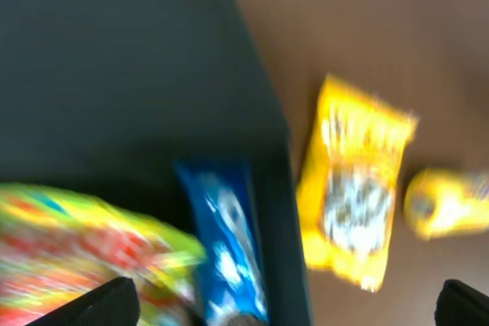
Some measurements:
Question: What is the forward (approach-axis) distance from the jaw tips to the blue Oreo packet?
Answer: Counting only the direction the gripper points, the blue Oreo packet is ahead of the jaw tips by 103 mm.

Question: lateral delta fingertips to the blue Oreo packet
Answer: The lateral shift required before the jaws line up with the blue Oreo packet is 39 mm left.

